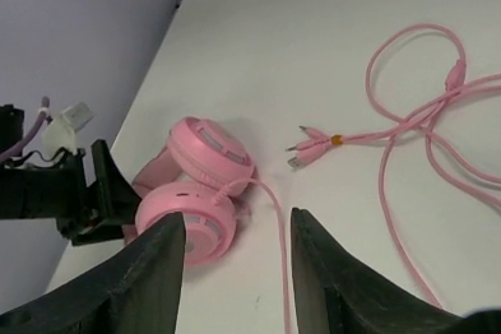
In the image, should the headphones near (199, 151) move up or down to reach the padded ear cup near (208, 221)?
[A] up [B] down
B
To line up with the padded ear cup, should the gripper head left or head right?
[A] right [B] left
B
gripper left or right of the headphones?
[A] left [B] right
B
